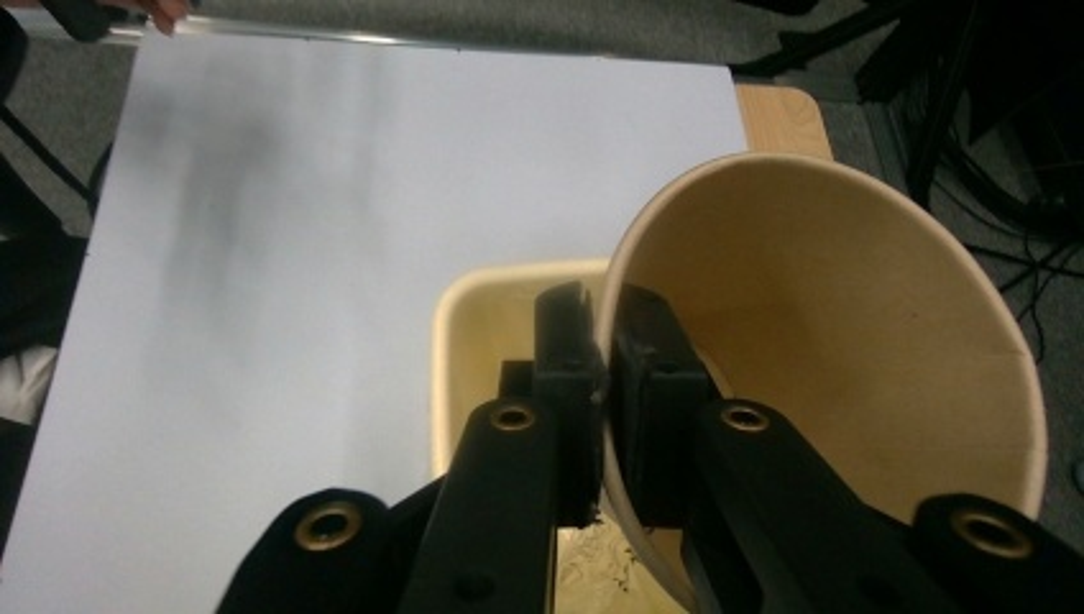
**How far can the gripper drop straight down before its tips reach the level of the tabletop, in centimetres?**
26.9 cm

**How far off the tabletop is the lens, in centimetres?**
37.4 cm

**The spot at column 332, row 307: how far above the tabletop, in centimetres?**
0.0 cm

